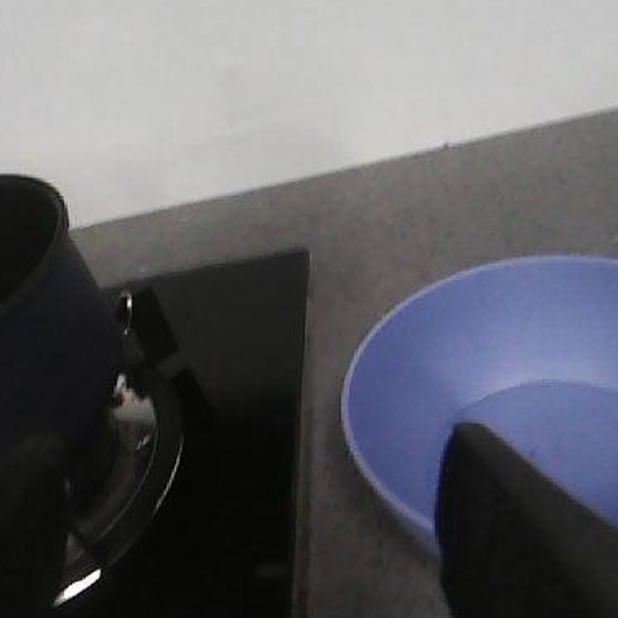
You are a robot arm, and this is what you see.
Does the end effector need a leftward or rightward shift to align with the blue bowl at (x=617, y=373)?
Right
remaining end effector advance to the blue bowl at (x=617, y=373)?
About 0.211 meters
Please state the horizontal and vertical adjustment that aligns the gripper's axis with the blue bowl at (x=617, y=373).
0.157 meters to the right, 0.096 meters down
